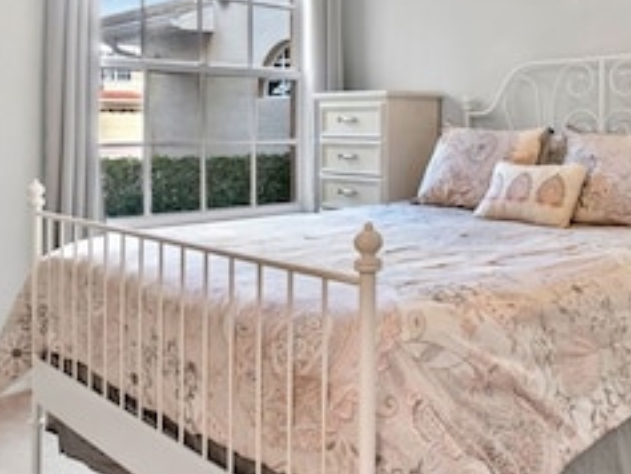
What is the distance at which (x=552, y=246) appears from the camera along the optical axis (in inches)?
87.0

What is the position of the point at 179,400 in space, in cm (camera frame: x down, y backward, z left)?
(37, -192, 30)

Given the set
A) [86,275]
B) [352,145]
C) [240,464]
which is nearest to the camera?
[240,464]

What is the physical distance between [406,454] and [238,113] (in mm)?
3261

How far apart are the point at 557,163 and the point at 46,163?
228 centimetres

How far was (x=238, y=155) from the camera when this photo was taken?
14.5ft

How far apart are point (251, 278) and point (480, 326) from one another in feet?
2.01

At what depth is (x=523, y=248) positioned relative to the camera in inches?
85.8

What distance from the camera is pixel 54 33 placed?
11.6 feet

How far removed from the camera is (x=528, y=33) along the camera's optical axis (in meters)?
3.48

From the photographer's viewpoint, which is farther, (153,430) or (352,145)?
(352,145)

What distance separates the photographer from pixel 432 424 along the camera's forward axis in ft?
4.55

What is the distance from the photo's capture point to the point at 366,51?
4454 millimetres

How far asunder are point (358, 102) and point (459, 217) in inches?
46.5

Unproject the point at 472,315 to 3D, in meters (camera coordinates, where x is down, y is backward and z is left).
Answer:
(0.16, -1.54, -0.33)

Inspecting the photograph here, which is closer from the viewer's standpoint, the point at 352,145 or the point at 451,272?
the point at 451,272

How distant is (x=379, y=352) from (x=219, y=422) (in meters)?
0.54

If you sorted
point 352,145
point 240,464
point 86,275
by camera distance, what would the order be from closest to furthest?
point 240,464 → point 86,275 → point 352,145

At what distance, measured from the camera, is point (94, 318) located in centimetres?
229

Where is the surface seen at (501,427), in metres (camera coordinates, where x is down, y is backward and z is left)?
(0.37, -1.50, -0.38)

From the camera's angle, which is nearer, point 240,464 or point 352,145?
point 240,464

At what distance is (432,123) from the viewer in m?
3.90

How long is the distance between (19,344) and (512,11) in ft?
8.38
